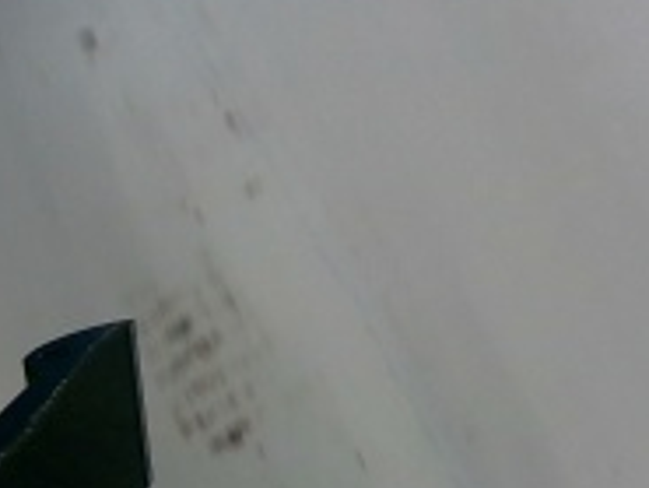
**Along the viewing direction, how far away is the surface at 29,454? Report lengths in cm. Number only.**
7.3

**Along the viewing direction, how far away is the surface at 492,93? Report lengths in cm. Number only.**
30.0

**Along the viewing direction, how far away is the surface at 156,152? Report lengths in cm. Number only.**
31.4

